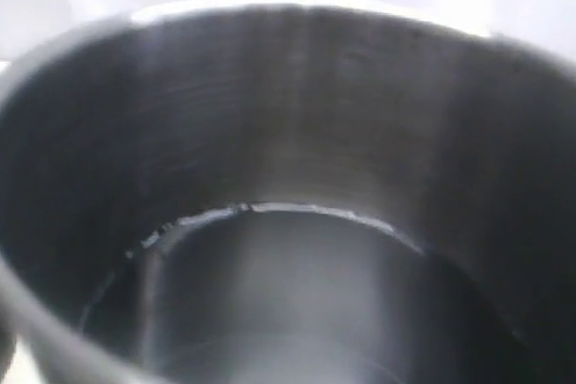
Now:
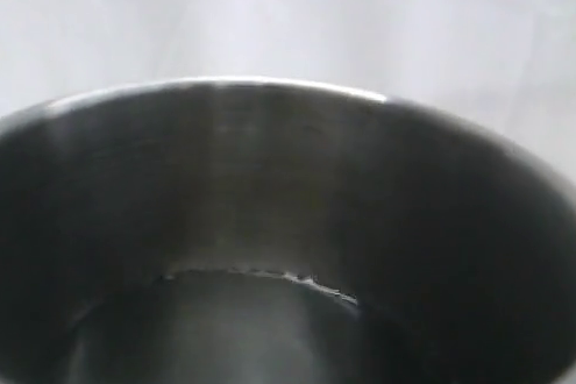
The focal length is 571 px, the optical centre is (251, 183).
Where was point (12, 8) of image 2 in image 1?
out of view
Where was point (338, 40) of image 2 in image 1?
out of view
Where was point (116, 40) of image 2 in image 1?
out of view
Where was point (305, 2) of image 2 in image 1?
out of view
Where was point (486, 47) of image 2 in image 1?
out of view
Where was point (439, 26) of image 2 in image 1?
out of view
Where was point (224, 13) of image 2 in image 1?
out of view
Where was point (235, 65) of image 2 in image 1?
out of view
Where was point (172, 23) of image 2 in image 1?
out of view
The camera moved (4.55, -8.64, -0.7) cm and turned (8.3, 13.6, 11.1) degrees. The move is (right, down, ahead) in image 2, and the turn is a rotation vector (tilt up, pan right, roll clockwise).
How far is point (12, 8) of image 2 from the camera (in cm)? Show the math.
In image 1: out of view, so can't triangulate
Estimated depth ~ 34.2 cm
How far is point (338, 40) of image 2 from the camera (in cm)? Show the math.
In image 1: out of view, so can't triangulate
Estimated depth ~ 42.0 cm
